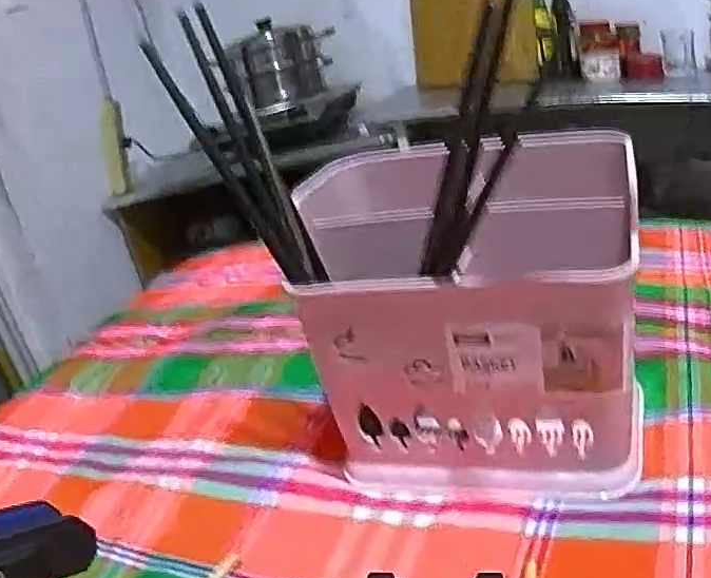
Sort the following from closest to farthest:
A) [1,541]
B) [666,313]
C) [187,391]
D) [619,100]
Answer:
[1,541]
[666,313]
[187,391]
[619,100]

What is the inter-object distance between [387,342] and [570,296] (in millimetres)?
78

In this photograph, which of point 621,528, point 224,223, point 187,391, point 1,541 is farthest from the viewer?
point 224,223

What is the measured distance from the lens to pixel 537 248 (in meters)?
0.27

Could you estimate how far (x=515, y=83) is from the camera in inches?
58.31

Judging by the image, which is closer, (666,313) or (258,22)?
(666,313)

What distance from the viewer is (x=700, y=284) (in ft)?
1.35

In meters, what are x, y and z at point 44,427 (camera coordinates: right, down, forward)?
(-0.241, 0.094, 0.451)

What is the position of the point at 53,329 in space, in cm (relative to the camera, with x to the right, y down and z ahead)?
(-70.7, 6.4, 140.7)

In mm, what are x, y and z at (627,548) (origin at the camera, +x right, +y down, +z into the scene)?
(108, 101, 227)

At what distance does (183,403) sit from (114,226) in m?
1.25

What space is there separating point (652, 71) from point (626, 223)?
53.23 inches

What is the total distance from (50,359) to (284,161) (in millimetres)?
699

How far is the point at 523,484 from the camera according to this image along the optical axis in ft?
0.90

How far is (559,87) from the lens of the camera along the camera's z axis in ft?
4.45

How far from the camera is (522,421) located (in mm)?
264

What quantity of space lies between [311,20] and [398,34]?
0.797 feet

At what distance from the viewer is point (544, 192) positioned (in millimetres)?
304

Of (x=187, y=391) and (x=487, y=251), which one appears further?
(x=187, y=391)

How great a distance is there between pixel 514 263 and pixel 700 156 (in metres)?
1.43

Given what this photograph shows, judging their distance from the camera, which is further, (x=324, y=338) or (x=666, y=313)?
(x=666, y=313)

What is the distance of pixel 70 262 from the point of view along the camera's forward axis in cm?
143.4

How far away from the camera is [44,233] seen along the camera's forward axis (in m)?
1.36
